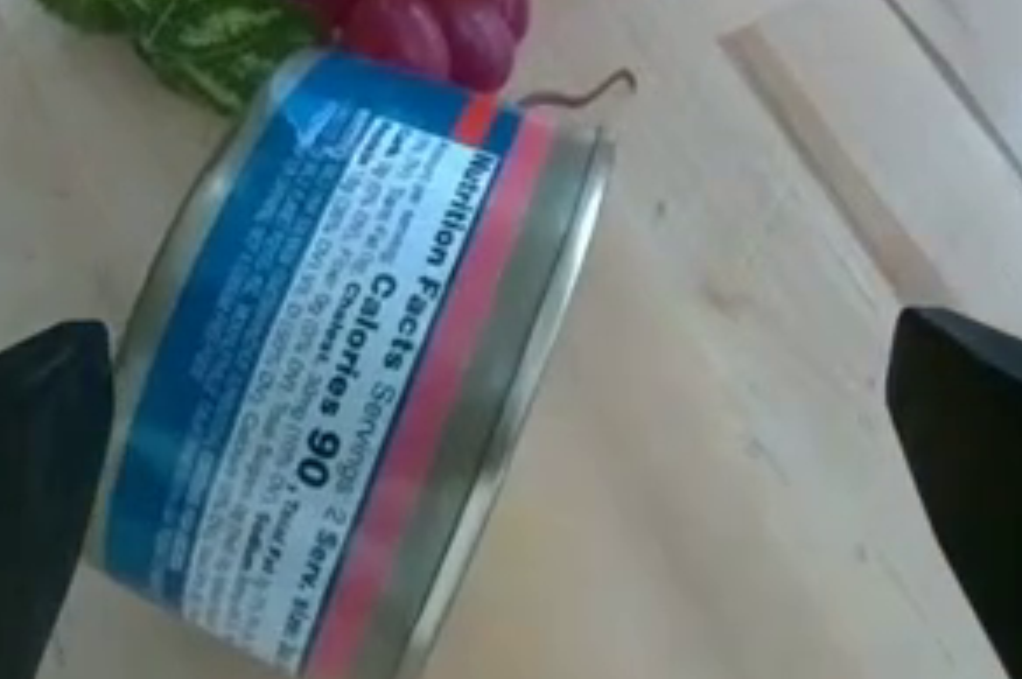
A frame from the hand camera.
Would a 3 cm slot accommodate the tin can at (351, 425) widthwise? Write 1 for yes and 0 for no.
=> 0
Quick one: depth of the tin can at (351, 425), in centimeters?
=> 12.1 cm from the camera.
